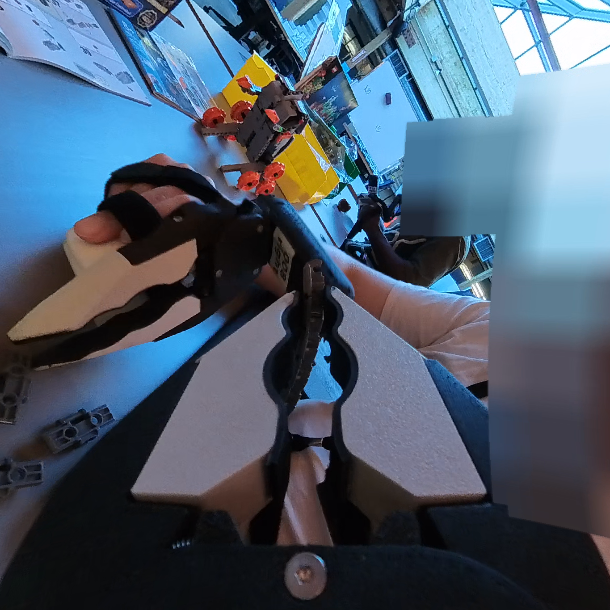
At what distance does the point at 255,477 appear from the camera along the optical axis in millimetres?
68

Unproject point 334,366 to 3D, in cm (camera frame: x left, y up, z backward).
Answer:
(-0.9, -1.9, -10.8)

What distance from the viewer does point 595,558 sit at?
51 millimetres

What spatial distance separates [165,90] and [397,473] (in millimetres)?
603

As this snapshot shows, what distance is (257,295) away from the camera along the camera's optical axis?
0.446 metres

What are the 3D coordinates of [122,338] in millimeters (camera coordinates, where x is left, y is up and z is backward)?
(107, -21, -216)

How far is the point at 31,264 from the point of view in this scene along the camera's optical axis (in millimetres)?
228

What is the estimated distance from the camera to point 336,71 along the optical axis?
130.9 centimetres

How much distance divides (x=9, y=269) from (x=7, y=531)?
0.138m

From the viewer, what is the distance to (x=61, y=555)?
0.182 feet

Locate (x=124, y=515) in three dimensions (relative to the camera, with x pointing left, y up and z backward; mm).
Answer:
(30, -36, -61)

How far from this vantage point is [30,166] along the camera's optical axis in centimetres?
26.6

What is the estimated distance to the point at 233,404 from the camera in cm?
8.2

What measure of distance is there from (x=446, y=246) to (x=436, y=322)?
2.794 ft

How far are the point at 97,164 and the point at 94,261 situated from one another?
17.1cm

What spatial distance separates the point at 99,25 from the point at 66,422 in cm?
49.8

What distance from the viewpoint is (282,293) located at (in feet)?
1.484
